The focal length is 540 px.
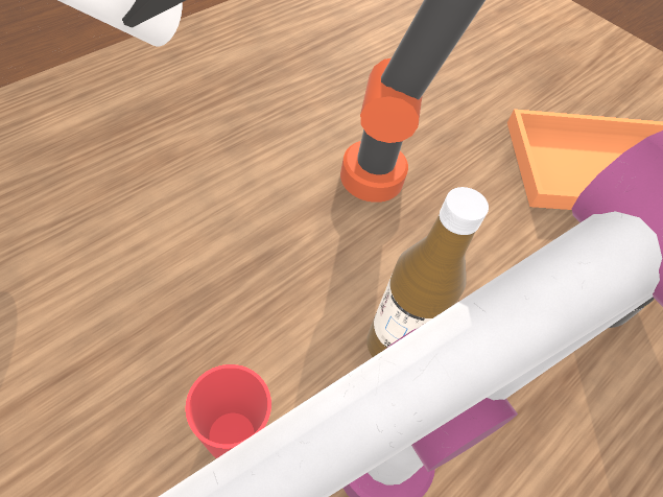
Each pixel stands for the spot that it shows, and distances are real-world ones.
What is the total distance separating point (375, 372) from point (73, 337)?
374 mm

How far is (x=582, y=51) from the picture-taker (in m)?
0.924

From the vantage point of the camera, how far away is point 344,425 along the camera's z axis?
27.7cm

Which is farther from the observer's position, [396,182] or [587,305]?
[396,182]

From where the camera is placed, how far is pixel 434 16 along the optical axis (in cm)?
49.2

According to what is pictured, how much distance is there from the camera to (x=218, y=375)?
0.446 m

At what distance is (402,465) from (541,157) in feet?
1.686

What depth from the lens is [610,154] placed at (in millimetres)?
780

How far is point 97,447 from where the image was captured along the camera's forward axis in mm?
475

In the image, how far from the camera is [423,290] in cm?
43.6

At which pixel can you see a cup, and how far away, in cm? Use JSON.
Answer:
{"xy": [228, 407], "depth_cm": 49.5}

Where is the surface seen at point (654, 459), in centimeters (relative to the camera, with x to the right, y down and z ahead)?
(31.0, 20.4, 53.6)

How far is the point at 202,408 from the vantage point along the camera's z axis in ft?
1.499

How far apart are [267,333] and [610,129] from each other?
0.585m

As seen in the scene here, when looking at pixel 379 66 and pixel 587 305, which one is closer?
pixel 587 305

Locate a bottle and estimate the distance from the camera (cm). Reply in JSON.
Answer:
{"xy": [429, 271], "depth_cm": 42.6}

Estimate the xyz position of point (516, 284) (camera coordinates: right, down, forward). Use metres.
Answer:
(0.094, 0.018, 0.280)

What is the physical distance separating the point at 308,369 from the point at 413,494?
153mm

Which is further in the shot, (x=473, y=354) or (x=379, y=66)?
(x=379, y=66)
